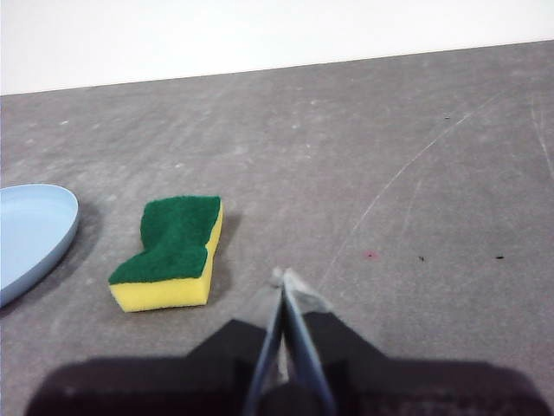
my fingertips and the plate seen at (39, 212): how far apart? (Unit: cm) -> 37.8
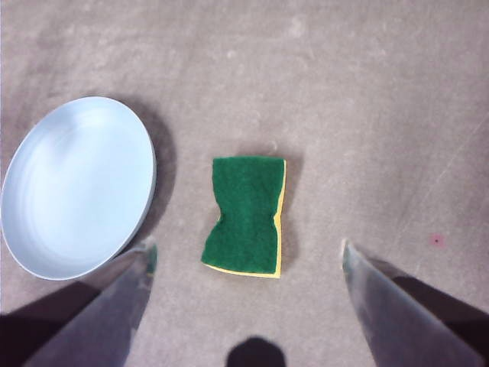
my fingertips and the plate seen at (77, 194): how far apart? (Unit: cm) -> 32.3
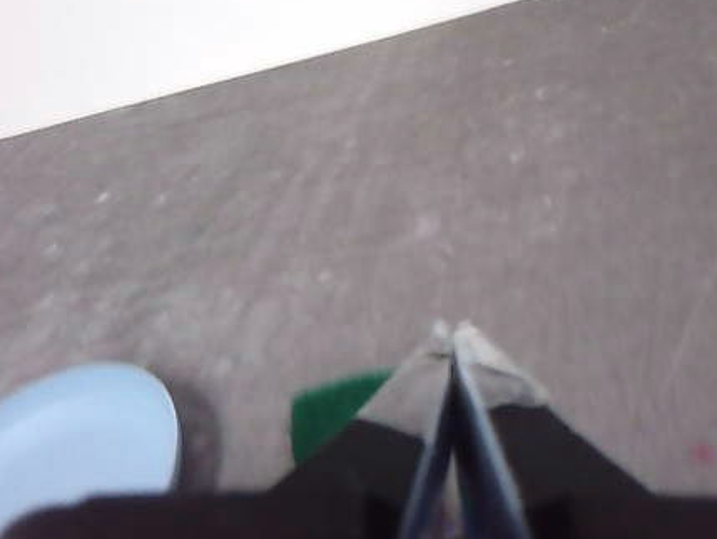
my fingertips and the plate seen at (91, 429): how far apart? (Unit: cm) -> 40.7
